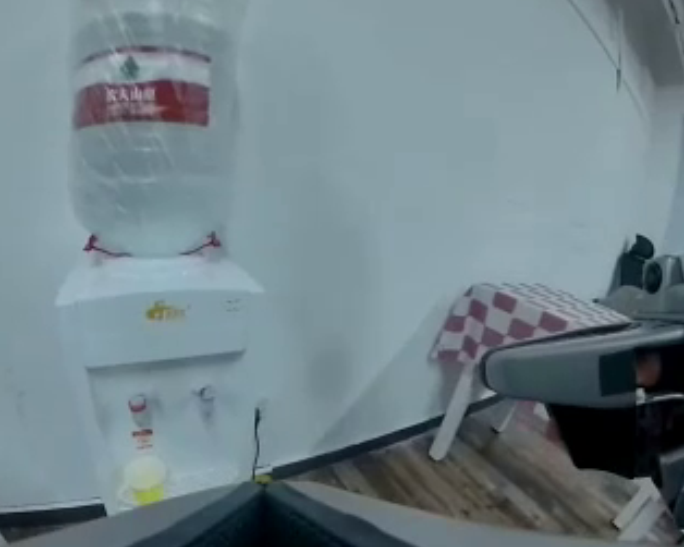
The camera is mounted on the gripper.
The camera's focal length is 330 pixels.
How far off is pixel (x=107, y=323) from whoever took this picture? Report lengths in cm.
33.2 cm.
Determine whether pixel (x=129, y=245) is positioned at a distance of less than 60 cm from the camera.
Yes.
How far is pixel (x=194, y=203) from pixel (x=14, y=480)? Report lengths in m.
0.873 m.
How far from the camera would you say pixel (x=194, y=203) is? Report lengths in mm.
447 mm.
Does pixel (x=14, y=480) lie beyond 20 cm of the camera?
Yes.
